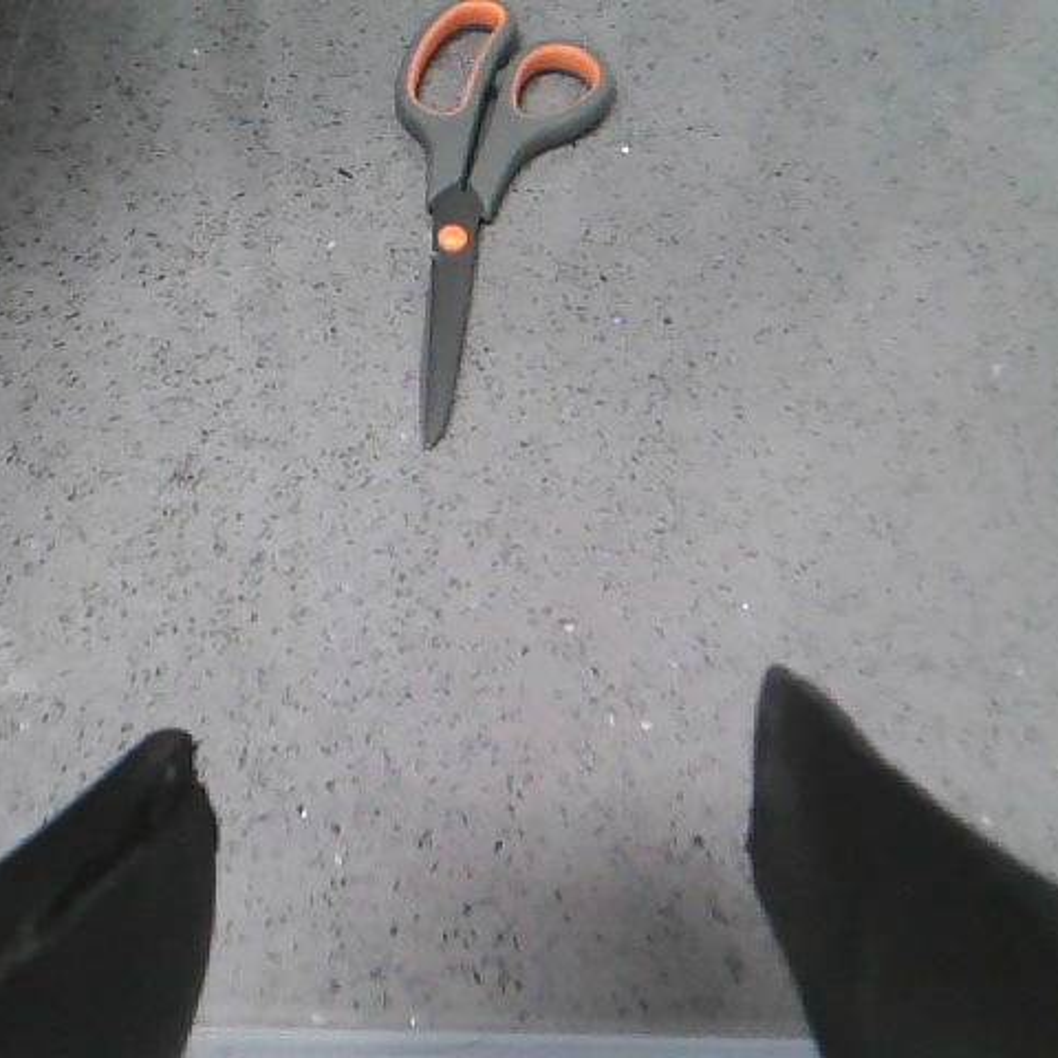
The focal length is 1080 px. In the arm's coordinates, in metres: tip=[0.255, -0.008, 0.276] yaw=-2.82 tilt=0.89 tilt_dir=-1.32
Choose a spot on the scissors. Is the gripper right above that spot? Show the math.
Scissors: at (477, 142)
Where the gripper would land: (439, 992)
Offset right in the picture ≈ 0.013 m
Offset up in the picture ≈ 0.279 m
Picture right, in the arm's axes = (cos(yaw), sin(yaw)) = (cos(-2.82), sin(-2.82)) = (-0.949, -0.316)
Picture up, in the arm's axes = (-sin(yaw), cos(yaw)) = (0.316, -0.949)
Move = offset right × picture right + offset up × picture up = 0.013 × (-0.949, -0.316) + 0.279 × (0.316, -0.949) = (0.076, -0.269) m
Goal = tip + move = (0.255, -0.008) + (0.076, -0.269) = (0.331, -0.277) m
Length of the move = √(0.076² + (-0.269)²) = 0.280 m
Lined up (within 0.02 m)? 0.280 ≥ 0.02, so no
